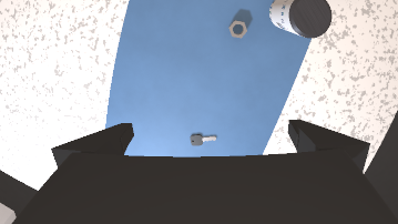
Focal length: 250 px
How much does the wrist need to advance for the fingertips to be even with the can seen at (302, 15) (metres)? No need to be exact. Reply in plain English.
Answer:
In the gripper's forward direction, the gap from the tips to the can seen at (302, 15) measures 0.13 m.
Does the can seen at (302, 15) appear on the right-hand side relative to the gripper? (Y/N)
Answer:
Y
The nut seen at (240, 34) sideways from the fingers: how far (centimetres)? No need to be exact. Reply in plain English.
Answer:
Relative to the jaws, the side-to-side position of the nut seen at (240, 34) is 4 cm right.
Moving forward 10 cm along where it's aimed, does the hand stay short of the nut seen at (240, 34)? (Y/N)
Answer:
Y
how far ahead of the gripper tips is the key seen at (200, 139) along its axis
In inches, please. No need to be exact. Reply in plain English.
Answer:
The key seen at (200, 139) lies ahead of the gripper tips, along the gripper axis, by 10 in.
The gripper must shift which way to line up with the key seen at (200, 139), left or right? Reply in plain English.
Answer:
For alignment with the key seen at (200, 139), the direction of travel is left.
